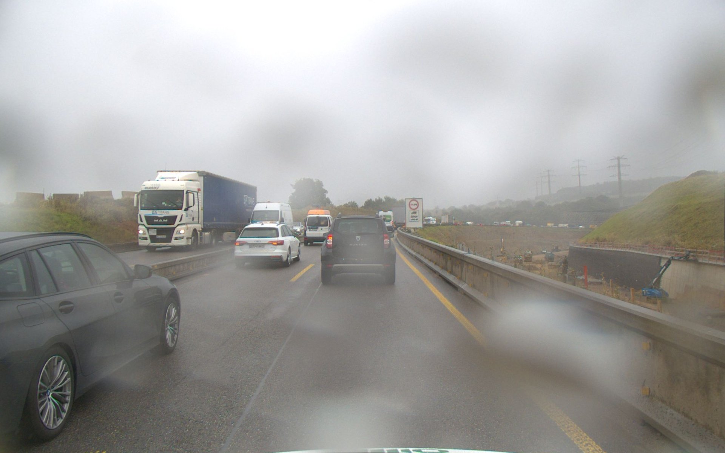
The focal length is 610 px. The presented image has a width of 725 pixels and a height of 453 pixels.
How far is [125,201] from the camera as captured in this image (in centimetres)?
5950

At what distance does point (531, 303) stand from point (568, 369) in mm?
1803

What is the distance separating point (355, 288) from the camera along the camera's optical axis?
550 inches

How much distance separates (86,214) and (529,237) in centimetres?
4415

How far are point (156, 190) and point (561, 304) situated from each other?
27.6 meters

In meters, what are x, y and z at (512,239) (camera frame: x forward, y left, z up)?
(9.25, -2.18, -0.24)

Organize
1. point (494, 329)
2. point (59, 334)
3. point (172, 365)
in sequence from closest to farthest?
point (59, 334) → point (172, 365) → point (494, 329)

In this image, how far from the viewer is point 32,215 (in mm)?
39449

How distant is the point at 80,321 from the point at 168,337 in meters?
2.38

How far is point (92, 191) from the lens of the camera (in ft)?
188

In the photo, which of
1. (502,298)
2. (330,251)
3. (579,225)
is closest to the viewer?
(579,225)

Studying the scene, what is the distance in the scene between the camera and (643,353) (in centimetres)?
485

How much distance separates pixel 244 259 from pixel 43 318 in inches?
594

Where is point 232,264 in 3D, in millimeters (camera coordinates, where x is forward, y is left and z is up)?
(19225, 4286, -1266)

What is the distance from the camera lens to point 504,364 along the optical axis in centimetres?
753

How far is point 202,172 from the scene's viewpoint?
33884 millimetres

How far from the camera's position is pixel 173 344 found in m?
7.15

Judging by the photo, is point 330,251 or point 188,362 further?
point 330,251

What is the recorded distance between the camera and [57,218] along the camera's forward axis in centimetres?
4073

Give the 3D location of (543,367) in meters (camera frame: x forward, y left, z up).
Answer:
(6.36, -1.83, -1.44)

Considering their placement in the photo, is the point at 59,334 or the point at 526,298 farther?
the point at 526,298

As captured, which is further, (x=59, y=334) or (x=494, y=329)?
(x=494, y=329)

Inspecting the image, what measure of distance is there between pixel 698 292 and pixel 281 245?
69114 millimetres
